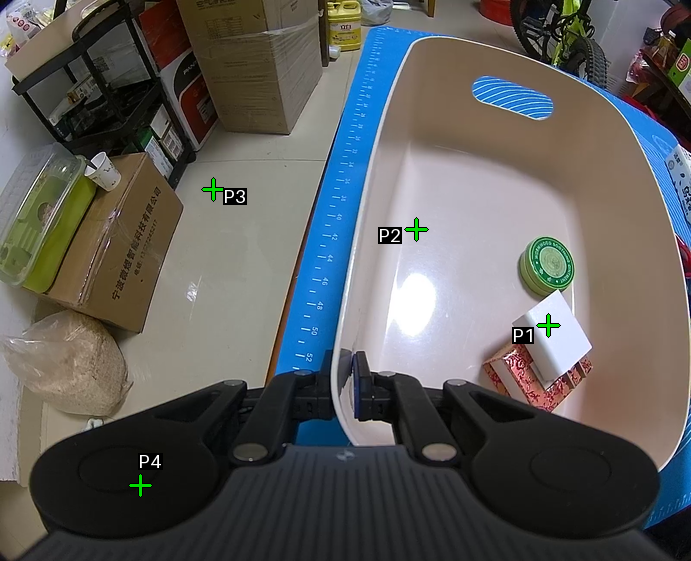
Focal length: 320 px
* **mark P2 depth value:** 10.2 inches
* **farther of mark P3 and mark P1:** mark P3
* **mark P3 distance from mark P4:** 37.1 inches
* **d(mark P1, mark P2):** 5.2 inches
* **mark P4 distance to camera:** 1.7 inches
